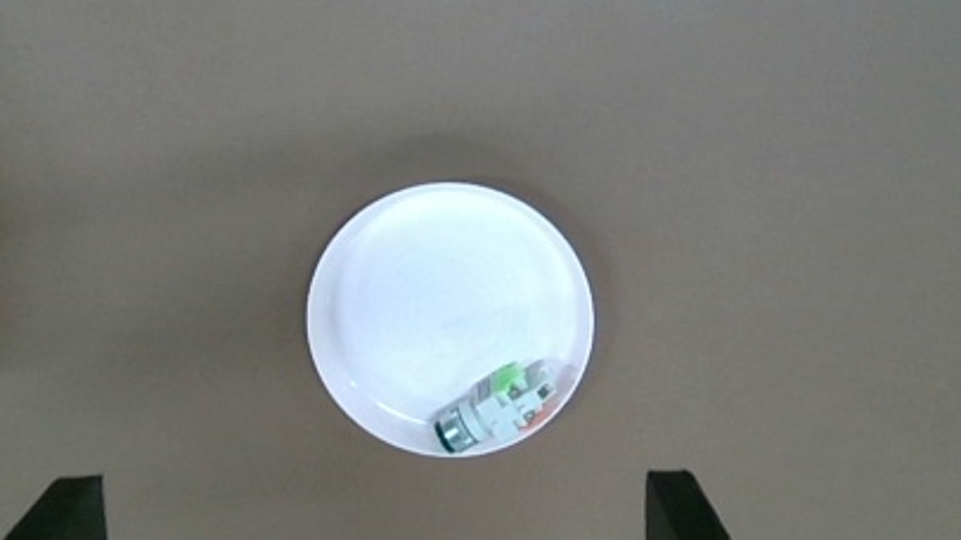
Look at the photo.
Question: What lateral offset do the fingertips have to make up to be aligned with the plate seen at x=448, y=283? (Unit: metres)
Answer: Right 0.023 metres.

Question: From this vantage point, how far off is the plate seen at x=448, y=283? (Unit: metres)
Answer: Approx. 0.600 metres.

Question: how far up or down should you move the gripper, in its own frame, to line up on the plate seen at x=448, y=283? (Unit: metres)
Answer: Down 0.072 metres.

